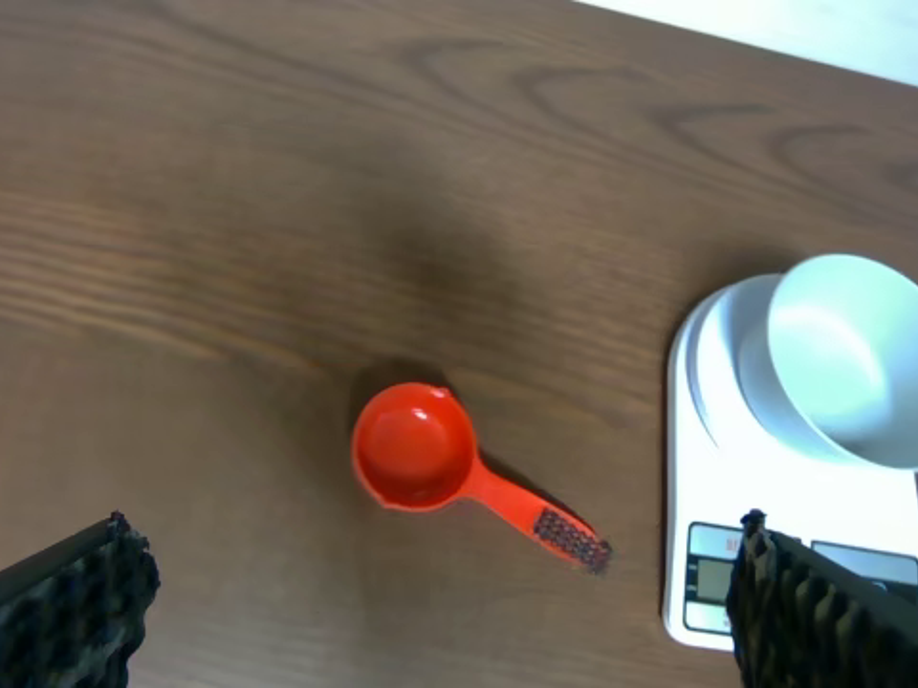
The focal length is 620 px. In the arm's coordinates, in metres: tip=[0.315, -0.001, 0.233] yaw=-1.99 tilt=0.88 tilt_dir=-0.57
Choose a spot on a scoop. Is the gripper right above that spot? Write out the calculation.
Scoop: at (417, 465)
Going straight down, the gripper lands at: (361, 595)
Error right in the picture ~ 0.025 m
Error up in the picture ~ 0.066 m
Picture right, in the arm's axes = (cos(yaw), sin(yaw)) = (cos(-1.99), sin(-1.99)) = (-0.407, -0.913)
Picture up, in the arm's axes = (-sin(yaw), cos(yaw)) = (0.913, -0.407)
Move = error right * picture right + error up * picture up = 0.025 * (-0.407, -0.913) + 0.066 * (0.913, -0.407) = (0.050, -0.050) m
Goal = tip + move = (0.315, -0.001) + (0.050, -0.050) = (0.365, -0.051) m
Distance to move = sqrt(0.050**2 + (-0.050)**2) = 0.071 m
Lined up (within 0.02 m)? 0.071 >= 0.02, so no
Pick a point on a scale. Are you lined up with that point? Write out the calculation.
Scale: at (844, 507)
Going straight down, the gripper lands at: (361, 595)
Error right in the picture ~ 0.270 m
Error up in the picture ~ 0.048 m
Picture right, in the arm's axes = (cos(yaw), sin(yaw)) = (cos(-1.99), sin(-1.99)) = (-0.407, -0.913)
Picture up, in the arm's axes = (-sin(yaw), cos(yaw)) = (0.913, -0.407)
Move = error right * picture right + error up * picture up = 0.270 * (-0.407, -0.913) + 0.048 * (0.913, -0.407) = (-0.066, -0.266) m
Goal = tip + move = (0.315, -0.001) + (-0.066, -0.266) = (0.249, -0.267) m
Distance to move = sqrt((-0.066)**2 + (-0.266)**2) = 0.274 m
Lined up (within 0.02 m)? 0.274 >= 0.02, so no
